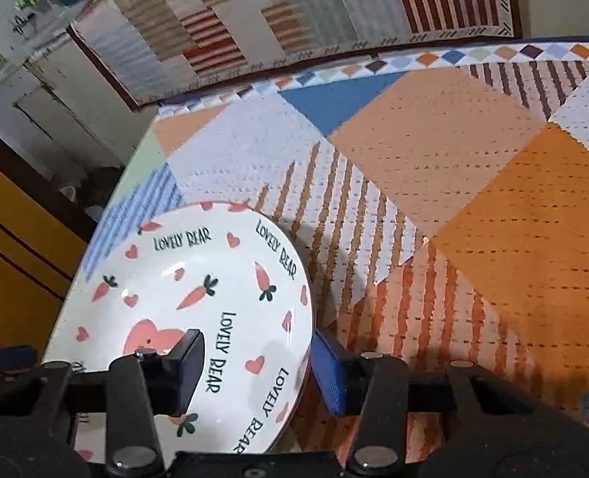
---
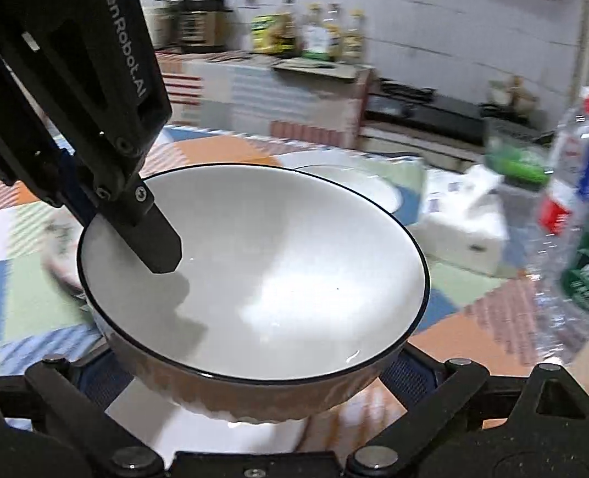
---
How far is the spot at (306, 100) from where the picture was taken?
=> Approximately 131.6 cm
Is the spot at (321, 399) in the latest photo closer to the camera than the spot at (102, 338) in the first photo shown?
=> Yes
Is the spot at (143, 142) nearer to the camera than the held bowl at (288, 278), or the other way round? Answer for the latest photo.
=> The spot at (143, 142)
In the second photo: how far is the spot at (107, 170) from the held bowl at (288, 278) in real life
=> Approximately 9.1 cm
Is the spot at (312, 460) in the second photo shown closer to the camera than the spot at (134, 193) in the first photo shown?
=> Yes
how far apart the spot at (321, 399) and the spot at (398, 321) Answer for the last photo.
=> Approximately 4.3 cm
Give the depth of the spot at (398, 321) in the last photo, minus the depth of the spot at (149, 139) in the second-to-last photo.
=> -29.7 cm
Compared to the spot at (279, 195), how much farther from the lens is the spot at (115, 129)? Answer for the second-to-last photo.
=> Approximately 133.1 cm
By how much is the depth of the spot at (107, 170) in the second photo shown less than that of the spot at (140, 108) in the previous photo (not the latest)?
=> 137.6 cm
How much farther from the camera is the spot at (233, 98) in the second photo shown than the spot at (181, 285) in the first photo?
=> 108.5 cm
